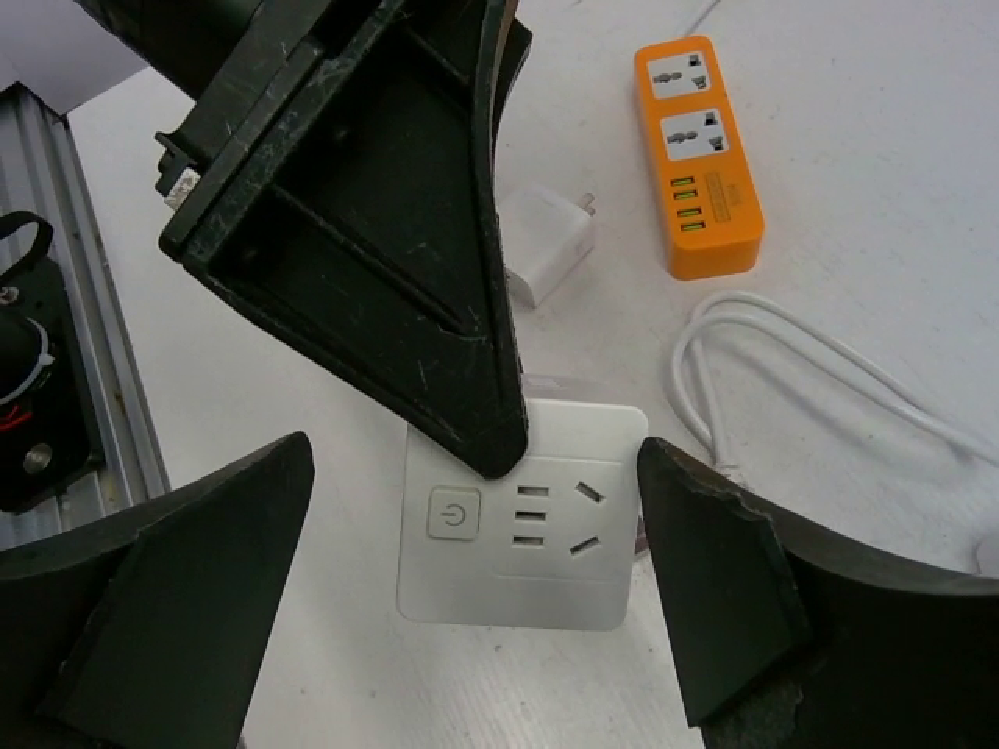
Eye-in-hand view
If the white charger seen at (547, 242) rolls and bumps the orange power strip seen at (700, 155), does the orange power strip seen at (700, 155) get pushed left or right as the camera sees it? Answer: Right.
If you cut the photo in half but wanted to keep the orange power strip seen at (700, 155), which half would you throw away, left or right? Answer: Left.
